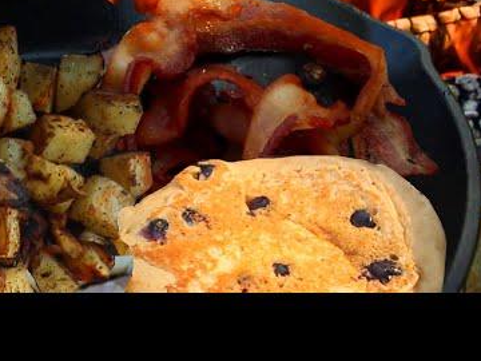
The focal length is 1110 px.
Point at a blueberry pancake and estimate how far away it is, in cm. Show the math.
Position in the image: (285, 229)
Edge pixels: (122, 229), (442, 229)
Apparent span = 442 − 122 = 320 px
True span ≈ 11.4 cm
Distance from the camera = focal length × true span / apparent span = 1110 × 11.4 / 320 = 39.5 cm
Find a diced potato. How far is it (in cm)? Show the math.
Position in the image: (110, 111)
Edge pixels: (76, 106), (140, 118)
Apparent span = √((140 − 76)² + (118 − 106)²) = 65 px
True span ≈ 2.8 cm
Distance from the camera = focal length × true span / apparent span = 1110 × 2.8 / 65 = 47.8 cm
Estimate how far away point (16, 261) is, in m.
0.43
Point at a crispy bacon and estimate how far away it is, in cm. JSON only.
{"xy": [231, 34], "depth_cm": 46.8}
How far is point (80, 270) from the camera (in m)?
0.45
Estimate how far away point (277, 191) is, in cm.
41.1
